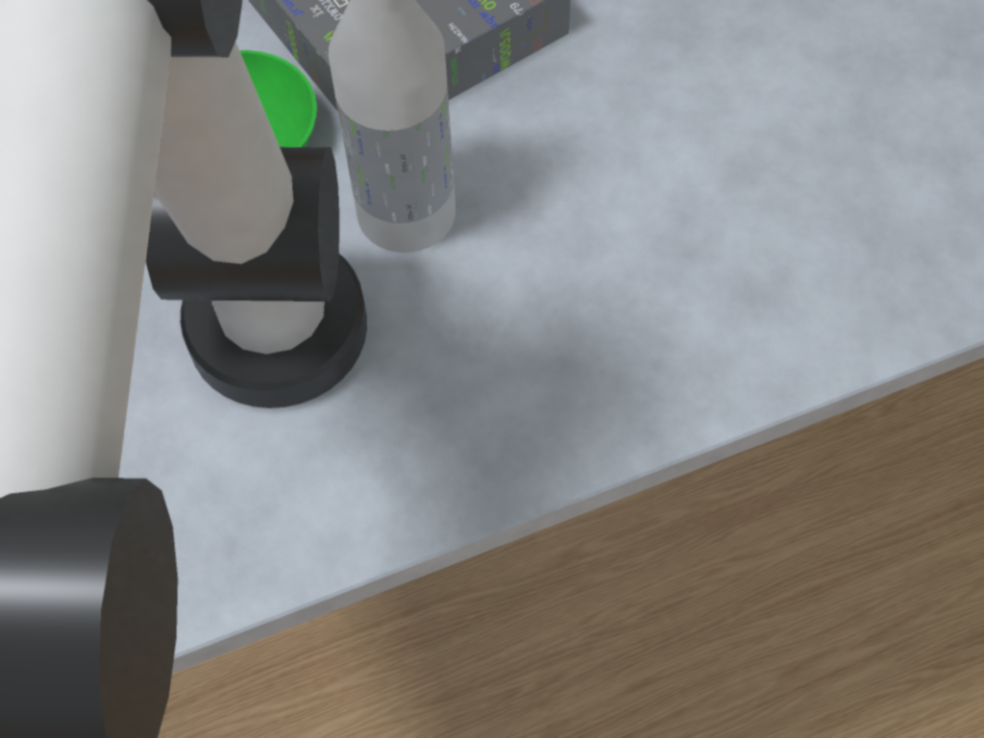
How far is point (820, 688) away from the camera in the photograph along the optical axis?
1752mm

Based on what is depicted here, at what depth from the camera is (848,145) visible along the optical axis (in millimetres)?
1124

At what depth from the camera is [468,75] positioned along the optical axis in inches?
44.90

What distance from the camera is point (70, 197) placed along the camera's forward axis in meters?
0.52

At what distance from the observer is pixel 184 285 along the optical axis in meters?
0.91

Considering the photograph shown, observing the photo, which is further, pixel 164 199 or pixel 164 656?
pixel 164 199

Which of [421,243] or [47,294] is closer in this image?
[47,294]

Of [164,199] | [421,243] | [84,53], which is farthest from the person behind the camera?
[421,243]

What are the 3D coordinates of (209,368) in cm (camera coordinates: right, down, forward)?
(-19.7, 0.0, 100.3)

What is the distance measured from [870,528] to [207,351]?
1.11m

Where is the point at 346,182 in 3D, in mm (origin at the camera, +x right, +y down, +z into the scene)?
(-113, -145, 1116)

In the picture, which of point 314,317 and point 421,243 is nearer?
point 314,317

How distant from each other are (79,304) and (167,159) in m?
0.24

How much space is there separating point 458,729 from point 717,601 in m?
0.36

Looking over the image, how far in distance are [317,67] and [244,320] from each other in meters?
0.26

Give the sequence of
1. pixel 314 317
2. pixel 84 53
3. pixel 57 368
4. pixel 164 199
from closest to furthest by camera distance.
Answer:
pixel 57 368 < pixel 84 53 < pixel 164 199 < pixel 314 317

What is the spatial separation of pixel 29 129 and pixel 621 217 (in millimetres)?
635

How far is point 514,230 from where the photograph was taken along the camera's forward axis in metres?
1.09

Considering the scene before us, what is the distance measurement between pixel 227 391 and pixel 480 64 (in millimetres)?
337

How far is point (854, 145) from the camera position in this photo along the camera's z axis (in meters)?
1.12

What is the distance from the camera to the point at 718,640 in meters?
1.78

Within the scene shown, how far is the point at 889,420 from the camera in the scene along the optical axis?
6.298ft

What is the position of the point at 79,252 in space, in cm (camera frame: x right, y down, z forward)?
(-14.7, -4.2, 51.1)
